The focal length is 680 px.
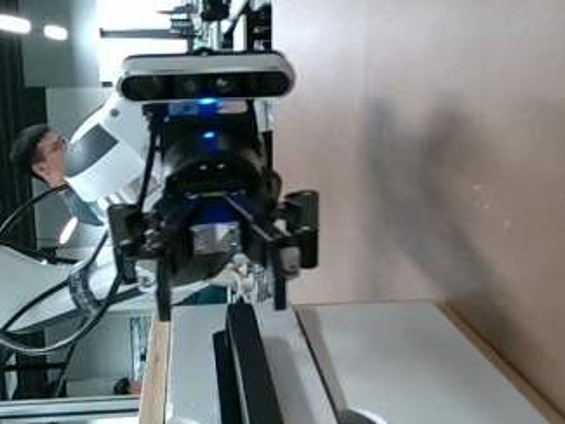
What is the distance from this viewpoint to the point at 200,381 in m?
0.327

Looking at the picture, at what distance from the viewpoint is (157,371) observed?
1.162ft

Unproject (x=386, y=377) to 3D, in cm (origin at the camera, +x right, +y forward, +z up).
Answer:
(5.4, 34.7, -8.6)

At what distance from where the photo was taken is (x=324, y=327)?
1.359 feet

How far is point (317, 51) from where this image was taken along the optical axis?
3.145ft

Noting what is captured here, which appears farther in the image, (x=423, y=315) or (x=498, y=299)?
(x=423, y=315)

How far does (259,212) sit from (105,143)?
0.629 ft

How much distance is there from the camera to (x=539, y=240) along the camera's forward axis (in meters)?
0.350

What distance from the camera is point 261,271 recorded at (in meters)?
0.433

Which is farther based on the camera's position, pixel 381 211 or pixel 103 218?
pixel 381 211

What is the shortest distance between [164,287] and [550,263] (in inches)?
8.77

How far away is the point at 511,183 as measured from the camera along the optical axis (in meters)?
0.380

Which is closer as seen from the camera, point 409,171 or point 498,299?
point 498,299

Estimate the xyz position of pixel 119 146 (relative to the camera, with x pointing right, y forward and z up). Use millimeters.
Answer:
(-134, 561, 54)

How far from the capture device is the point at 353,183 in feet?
2.492

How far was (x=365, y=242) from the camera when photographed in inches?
28.00

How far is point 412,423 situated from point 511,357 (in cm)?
11.2

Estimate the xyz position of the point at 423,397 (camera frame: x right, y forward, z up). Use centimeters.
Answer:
(6.9, 32.6, -9.0)

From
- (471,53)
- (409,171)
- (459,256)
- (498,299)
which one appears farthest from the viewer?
(409,171)

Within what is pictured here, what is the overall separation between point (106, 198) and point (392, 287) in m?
0.266

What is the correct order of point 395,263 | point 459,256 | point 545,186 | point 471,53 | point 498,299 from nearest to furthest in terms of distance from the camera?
1. point 545,186
2. point 498,299
3. point 471,53
4. point 459,256
5. point 395,263

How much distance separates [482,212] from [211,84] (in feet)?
0.636

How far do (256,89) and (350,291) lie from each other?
0.394 meters
